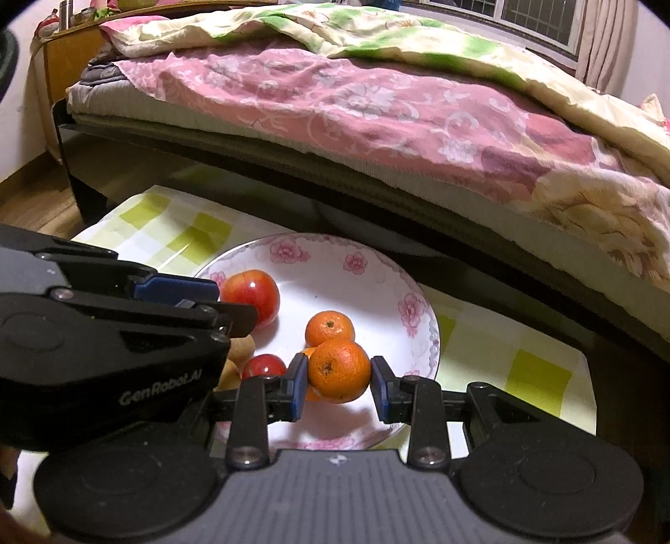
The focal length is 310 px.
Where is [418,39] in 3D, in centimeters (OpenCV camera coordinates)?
(7.6, -23.8, 21.6)

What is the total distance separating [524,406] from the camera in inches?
2.82

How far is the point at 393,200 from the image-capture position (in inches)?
9.32

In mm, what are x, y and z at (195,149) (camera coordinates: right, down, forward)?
(-166, -165, 310)

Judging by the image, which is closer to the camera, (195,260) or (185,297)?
(185,297)

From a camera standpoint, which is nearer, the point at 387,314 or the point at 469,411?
the point at 469,411

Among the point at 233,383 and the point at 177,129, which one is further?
the point at 177,129

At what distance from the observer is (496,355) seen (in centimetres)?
21.6

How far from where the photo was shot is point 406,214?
0.237 m

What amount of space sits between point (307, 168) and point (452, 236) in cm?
13.5

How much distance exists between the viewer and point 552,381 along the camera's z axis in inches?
7.82

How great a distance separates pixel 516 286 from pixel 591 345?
0.096 m

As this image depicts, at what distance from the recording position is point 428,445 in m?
0.061

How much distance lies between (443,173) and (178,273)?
0.238 meters

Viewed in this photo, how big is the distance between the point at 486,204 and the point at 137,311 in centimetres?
21.0

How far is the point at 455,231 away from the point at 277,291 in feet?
0.459

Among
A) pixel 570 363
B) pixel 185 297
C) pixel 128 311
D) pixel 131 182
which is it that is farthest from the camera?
pixel 131 182

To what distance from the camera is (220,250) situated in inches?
11.22

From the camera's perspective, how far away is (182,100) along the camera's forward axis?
0.814ft

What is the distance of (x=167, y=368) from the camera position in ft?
0.231

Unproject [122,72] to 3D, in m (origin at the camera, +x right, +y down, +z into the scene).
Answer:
(-0.342, -0.347, 0.312)

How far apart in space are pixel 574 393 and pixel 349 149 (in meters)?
0.258

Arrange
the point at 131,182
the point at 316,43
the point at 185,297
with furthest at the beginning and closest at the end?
1. the point at 131,182
2. the point at 316,43
3. the point at 185,297
